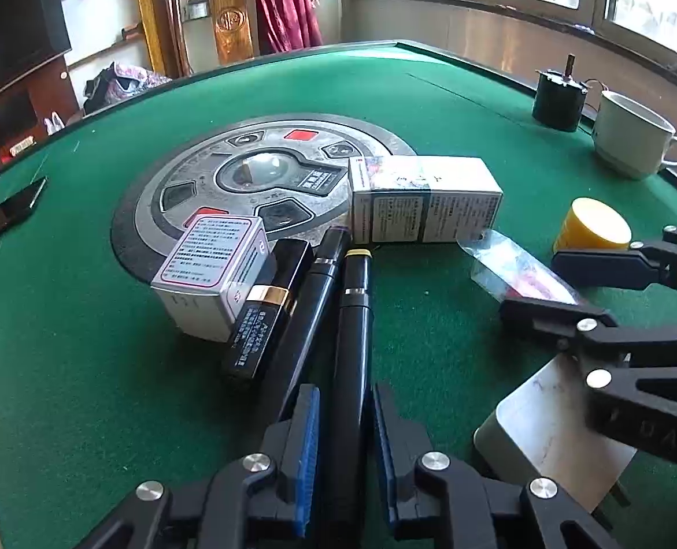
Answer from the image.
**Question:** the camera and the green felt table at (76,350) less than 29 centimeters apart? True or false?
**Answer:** True.

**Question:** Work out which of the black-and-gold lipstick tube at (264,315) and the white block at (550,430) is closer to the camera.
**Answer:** The white block.

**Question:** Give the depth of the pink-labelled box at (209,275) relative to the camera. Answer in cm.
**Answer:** 12.7 centimeters.

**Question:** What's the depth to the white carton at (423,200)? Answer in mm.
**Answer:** 163 millimeters.

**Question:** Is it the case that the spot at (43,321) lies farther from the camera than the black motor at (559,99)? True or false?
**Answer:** False.

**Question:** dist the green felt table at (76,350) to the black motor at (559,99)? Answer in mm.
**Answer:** 455 millimeters.

